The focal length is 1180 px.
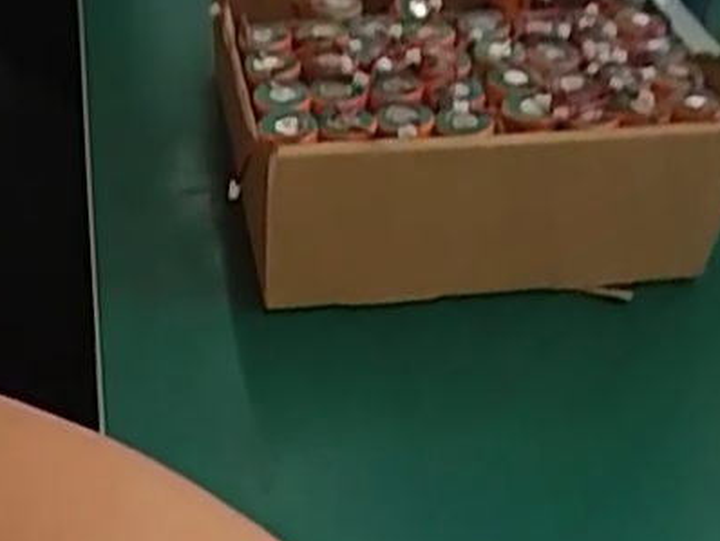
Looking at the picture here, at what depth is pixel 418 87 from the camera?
0.428m

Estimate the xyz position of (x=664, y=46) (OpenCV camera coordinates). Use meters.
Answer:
(0.119, -0.087, 0.473)

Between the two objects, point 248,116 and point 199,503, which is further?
point 248,116

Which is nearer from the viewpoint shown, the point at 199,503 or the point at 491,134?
the point at 199,503

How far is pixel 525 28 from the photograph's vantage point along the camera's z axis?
1.549ft

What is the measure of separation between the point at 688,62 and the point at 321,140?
0.513ft

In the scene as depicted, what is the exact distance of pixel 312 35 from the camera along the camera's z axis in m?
0.454

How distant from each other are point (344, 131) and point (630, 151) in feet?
0.339

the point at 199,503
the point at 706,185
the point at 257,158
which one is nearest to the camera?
the point at 199,503

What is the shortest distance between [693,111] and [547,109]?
5.3cm

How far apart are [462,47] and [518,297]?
9.7 centimetres

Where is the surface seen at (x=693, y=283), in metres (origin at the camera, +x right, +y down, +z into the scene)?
(0.131, 0.005, 0.472)

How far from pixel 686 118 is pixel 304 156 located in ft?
0.454

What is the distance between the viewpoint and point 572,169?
0.432m

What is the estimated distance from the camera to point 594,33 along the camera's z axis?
1.530 ft

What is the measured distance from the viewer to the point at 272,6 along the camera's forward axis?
0.460 metres

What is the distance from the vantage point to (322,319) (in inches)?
17.74

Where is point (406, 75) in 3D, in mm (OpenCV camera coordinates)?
(16, -70, 431)

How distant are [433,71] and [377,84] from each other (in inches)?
0.86

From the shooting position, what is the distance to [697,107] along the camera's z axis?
1.436 ft

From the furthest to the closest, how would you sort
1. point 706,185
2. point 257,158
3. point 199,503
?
point 706,185 → point 257,158 → point 199,503

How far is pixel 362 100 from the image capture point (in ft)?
1.382

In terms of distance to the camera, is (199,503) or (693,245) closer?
(199,503)
